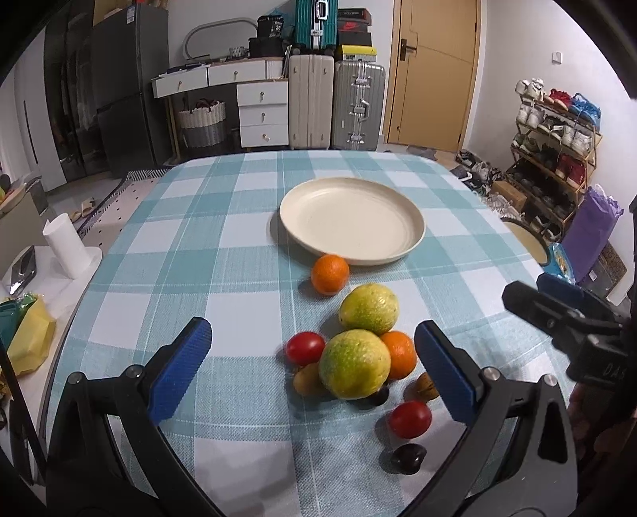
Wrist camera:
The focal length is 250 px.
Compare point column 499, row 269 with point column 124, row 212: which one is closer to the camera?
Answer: Point column 499, row 269.
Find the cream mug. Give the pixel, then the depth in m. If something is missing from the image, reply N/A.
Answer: N/A
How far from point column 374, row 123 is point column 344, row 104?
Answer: About 0.31 meters.
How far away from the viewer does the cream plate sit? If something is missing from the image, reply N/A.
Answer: About 0.41 meters.
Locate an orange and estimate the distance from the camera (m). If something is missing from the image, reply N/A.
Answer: column 329, row 274, 0.27 meters
